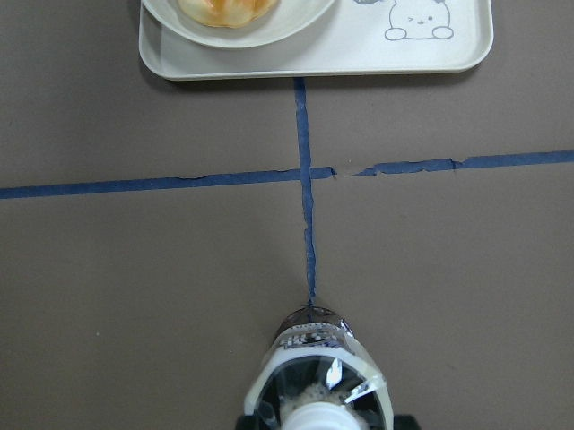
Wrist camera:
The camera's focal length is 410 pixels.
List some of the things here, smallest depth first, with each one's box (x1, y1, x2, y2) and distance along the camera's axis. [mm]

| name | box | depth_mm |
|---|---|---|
| white bowl | [143, 0, 335, 48] | 371 |
| white tray | [139, 0, 493, 81] | 371 |

